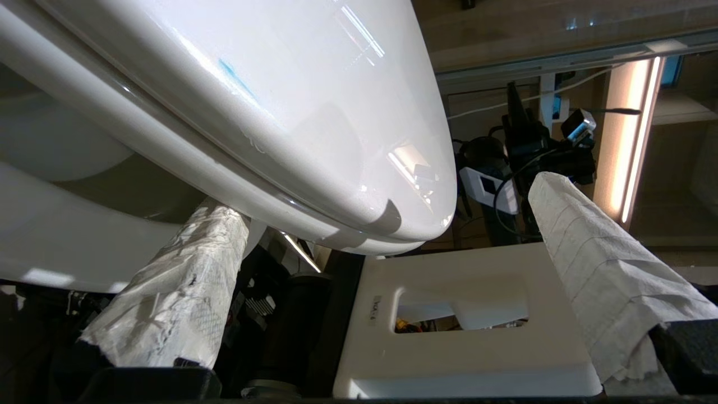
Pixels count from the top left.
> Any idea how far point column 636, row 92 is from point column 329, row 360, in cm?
187
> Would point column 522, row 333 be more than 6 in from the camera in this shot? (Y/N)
Y
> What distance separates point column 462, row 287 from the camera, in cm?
41
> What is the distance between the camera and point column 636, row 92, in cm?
160
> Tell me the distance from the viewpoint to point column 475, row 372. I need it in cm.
33
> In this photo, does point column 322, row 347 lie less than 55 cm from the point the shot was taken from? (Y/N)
Y
